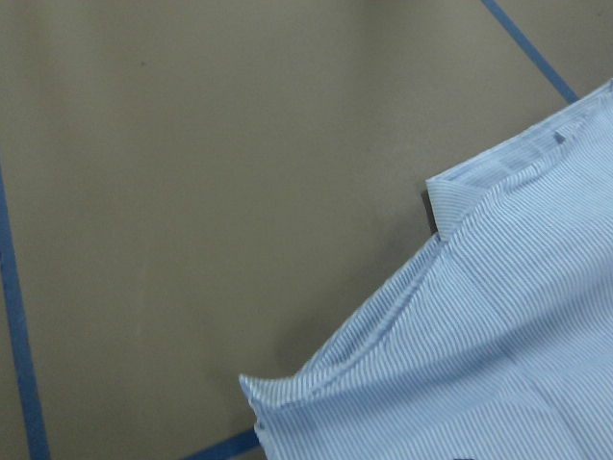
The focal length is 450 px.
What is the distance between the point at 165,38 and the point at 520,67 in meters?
0.276

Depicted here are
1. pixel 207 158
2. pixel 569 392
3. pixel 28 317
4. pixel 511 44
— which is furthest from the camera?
pixel 511 44

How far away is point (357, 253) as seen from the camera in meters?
0.278

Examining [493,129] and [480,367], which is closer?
[480,367]

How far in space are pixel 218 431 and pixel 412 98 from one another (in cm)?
25.4

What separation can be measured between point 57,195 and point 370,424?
0.244 metres

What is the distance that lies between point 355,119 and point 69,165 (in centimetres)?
20.1

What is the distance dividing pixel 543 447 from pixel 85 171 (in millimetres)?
319

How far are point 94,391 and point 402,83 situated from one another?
0.942 ft

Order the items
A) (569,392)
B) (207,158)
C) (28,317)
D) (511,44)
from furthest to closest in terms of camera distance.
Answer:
(511,44) > (207,158) > (28,317) > (569,392)

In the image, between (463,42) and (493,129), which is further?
(463,42)

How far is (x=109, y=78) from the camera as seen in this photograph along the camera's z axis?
340mm

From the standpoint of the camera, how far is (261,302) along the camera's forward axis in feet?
0.871

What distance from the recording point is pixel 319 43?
351mm

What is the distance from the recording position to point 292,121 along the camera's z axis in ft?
1.048

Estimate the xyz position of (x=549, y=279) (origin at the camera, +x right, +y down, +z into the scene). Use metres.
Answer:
(0.136, 0.028, 0.250)

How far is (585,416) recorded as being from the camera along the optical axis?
225 millimetres

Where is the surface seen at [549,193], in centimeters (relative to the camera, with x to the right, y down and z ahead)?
(15.1, -2.2, 27.8)

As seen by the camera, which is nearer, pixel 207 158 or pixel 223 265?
pixel 223 265

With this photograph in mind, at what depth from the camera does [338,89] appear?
332mm

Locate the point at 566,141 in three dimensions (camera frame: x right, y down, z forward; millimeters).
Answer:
(171, -58, 293)

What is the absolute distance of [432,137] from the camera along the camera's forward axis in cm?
31.3

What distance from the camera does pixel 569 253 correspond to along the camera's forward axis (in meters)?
0.255
